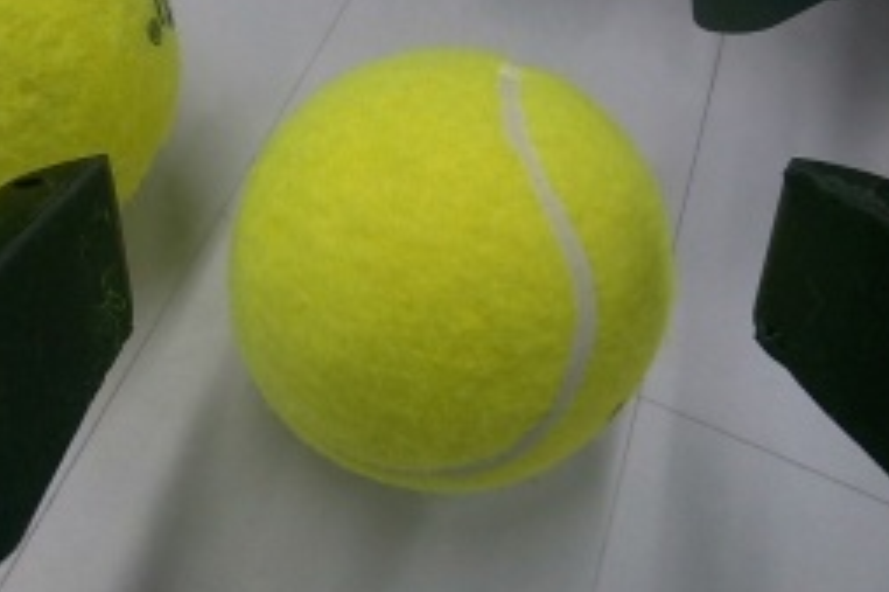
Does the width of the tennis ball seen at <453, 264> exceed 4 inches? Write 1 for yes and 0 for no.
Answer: 0
